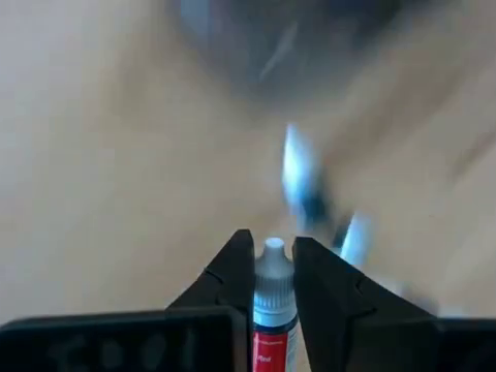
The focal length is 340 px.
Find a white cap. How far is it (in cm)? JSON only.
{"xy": [275, 310], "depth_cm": 9.4}
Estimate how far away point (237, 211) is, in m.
0.196
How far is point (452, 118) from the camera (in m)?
0.225
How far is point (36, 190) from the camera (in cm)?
17.5
